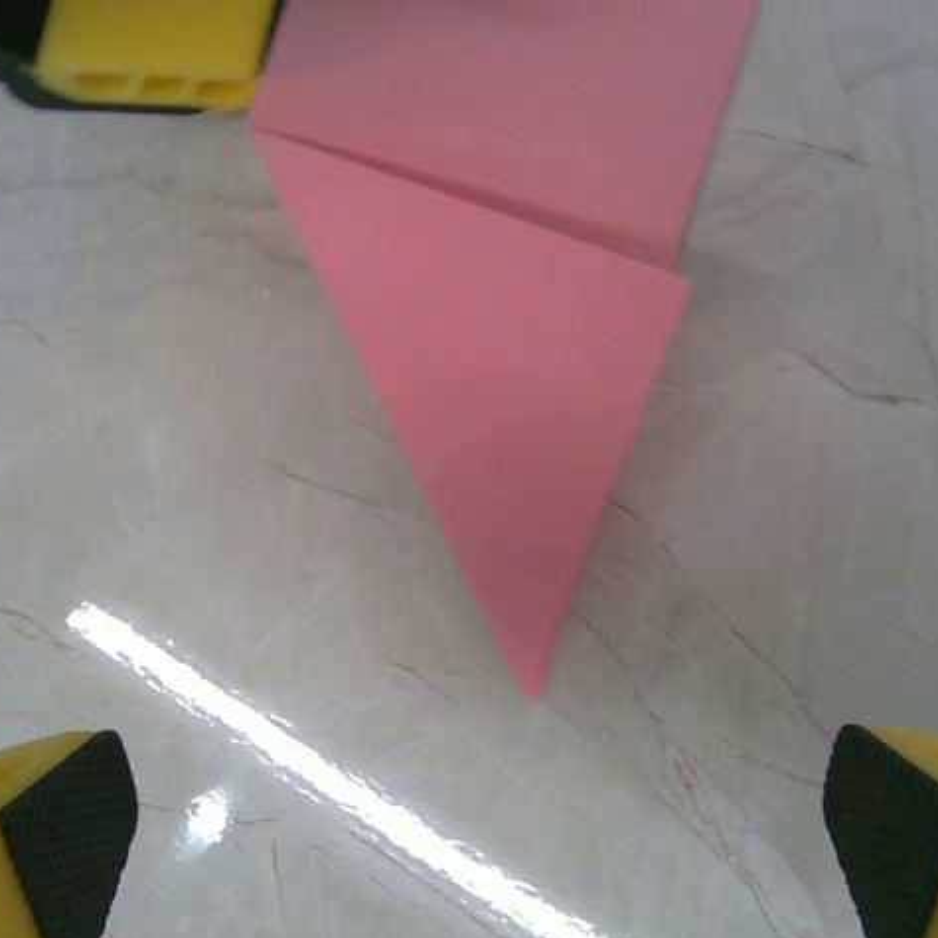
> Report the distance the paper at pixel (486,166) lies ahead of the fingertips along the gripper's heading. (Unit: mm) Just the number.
125
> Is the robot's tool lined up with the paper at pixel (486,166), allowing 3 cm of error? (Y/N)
N
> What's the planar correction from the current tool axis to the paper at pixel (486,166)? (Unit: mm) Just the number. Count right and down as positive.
(3, -58)
